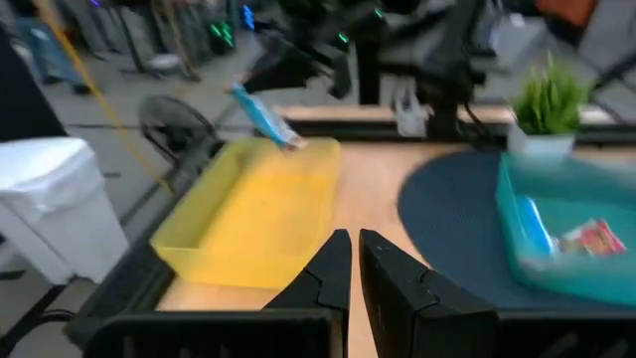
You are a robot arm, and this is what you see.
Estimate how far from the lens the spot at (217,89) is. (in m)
The depth is 3.537 meters.
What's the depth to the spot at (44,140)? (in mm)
1318 millimeters from the camera.
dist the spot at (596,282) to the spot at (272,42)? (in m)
About 0.434 meters apart.
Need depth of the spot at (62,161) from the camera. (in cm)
Depth: 116.1 centimeters.
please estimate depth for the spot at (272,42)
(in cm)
Its depth is about 38.1 centimeters.
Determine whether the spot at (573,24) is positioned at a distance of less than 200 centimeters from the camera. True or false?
False.
